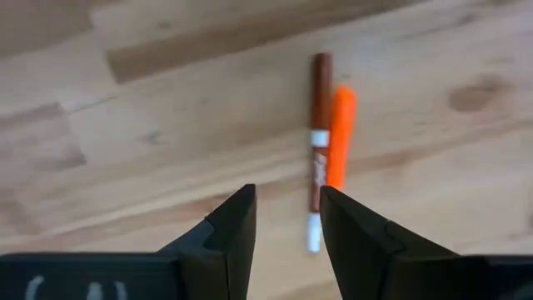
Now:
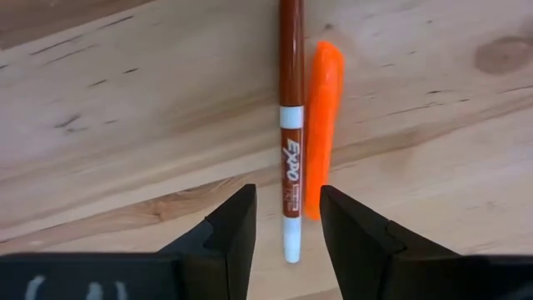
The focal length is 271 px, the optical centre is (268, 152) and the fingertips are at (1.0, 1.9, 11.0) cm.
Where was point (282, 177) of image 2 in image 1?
[310, 183]
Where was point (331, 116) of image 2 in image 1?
[346, 138]
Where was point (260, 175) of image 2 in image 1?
[292, 181]
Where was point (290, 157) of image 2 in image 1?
[319, 167]
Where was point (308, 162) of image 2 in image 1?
[329, 171]
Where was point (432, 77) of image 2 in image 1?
[418, 113]
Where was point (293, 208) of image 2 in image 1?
[317, 206]
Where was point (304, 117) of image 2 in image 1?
[329, 138]
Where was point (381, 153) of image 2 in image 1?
[383, 168]
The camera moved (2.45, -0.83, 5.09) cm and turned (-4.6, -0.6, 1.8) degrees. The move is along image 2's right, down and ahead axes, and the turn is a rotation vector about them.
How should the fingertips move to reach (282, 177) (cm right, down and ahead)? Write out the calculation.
In image 1: (310, 183)
Lens distortion: small
Without the rotation = (310, 183) rotated by (4.6, 0.6, -1.8) degrees = (313, 160)
Shift in x = 313 - 282 = 31 px
Pixels from centre = 313 - 268 = 45 px
Depth = (focal length * move right - pixels from centre * move ahead) / shift = (271 * 2.45 - 45 * 5.09) / 31 = (663.95 - 229.05) / 31 = 434.9 / 31 = 14.0 cm
Right of the camera = (x - centre x) * depth / focal length = (282 - 268) * 14.0 / 271 = 0.7 cm
Down from the camera = (y - centre y) * depth / focal length = (177 - 152) * 14.0 / 271 = 1.3 cm
Offset = (right, down, depth) - fingertips = (0.7, 1.3, 14.0) - (1.0, 1.9, 11.0) = (-0.3, -0.6, 3.0) cm
Between the fingers? no
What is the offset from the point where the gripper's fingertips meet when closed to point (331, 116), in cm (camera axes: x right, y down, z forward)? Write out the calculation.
In image 1: (346, 138)
Lens distortion: small
Without the rotation = (346, 138) rotated by (4.6, 0.6, -1.8) degrees = (349, 113)
Shift in x = 349 - 331 = 18 px
Pixels from centre = 349 - 268 = 81 px
Depth = (focal length * move right - pixels from centre * move ahead) / shift = (271 * 2.45 - 81 * 5.09) / 18 = (663.95 - 412.29) / 18 = 251.66 / 18 = 14.0 cm
Right of the camera = (x - centre x) * depth / focal length = (331 - 268) * 14.0 / 271 = 3.3 cm
Down from the camera = (y - centre y) * depth / focal length = (116 - 152) * 14.0 / 271 = -1.9 cm
Offset = (right, down, depth) - fingertips = (3.3, -1.9, 14.0) - (1.0, 1.9, 11.0) = (2.3, -3.8, 3.0) cm
Between the fingers? no
